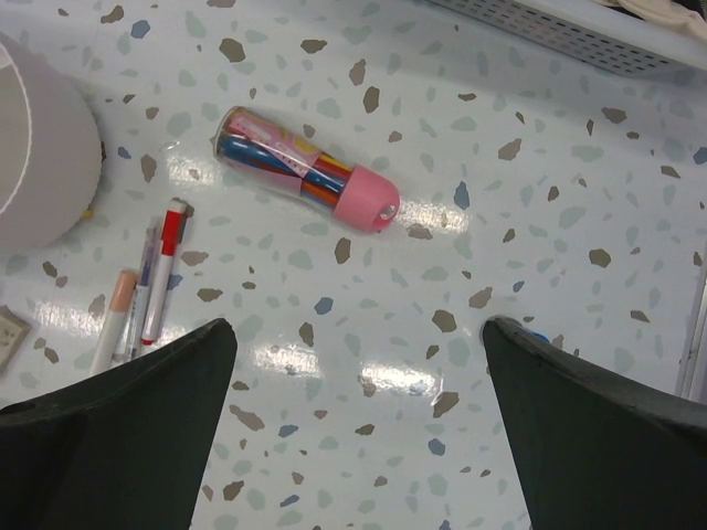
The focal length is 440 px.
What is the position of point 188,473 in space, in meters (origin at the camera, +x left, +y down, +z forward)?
(0.044, 0.051, 0.109)

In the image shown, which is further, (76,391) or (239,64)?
(239,64)

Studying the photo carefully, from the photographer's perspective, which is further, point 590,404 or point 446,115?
point 446,115

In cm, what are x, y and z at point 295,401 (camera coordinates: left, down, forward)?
(5.3, 10.3, 34.3)

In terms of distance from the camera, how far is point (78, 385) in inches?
3.43

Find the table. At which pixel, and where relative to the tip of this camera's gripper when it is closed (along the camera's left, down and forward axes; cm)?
[359, 353], offset (0.1, 4.7, 19.5)

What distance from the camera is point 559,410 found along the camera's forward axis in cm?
9.3

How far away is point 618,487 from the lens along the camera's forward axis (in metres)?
0.072

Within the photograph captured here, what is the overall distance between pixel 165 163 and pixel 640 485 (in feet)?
1.142

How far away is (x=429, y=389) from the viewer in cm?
34.8

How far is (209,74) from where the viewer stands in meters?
0.329

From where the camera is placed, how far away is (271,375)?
1.121ft

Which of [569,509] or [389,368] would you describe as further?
[389,368]

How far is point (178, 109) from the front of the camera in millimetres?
330

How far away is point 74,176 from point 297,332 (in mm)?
186

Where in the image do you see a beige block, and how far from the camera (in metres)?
(9, 332), 0.321 metres

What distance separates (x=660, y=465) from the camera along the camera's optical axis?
6.1 centimetres

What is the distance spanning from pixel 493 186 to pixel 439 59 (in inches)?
4.22

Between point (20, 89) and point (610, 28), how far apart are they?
36.3 centimetres
